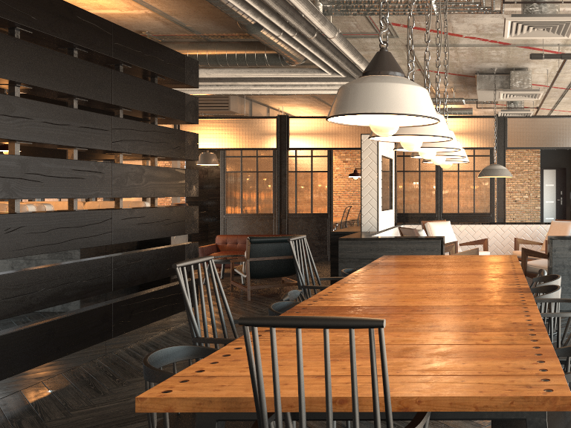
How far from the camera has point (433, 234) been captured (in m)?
9.20

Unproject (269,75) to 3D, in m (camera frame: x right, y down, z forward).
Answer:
(-0.17, -1.65, 7.76)

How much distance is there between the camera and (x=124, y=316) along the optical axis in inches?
237

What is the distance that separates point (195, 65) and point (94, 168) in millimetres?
2011

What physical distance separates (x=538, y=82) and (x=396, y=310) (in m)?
7.59

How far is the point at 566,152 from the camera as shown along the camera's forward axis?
16807 mm

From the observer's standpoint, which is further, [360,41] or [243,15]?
[360,41]

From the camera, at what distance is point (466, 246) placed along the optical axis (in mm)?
10029

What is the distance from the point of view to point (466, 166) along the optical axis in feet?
38.5

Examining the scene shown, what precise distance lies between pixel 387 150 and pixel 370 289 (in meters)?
5.59

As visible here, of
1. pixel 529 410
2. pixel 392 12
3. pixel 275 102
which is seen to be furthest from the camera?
pixel 275 102

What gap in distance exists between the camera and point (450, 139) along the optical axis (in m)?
2.62

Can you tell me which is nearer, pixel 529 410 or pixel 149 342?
pixel 529 410

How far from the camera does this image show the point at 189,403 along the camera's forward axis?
1.81 metres

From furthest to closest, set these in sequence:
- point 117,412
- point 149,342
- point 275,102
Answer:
1. point 275,102
2. point 149,342
3. point 117,412

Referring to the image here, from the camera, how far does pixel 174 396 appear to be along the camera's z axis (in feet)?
6.00

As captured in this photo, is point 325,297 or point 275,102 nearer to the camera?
point 325,297

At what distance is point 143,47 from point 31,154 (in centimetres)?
197

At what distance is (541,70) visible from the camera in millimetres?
8168

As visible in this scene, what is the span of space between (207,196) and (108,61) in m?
12.8

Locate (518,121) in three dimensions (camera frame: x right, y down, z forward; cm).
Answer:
(401, -165, 1039)

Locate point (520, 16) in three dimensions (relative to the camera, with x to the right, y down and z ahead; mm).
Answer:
(1802, -1588, 4629)

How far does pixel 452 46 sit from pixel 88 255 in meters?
4.33
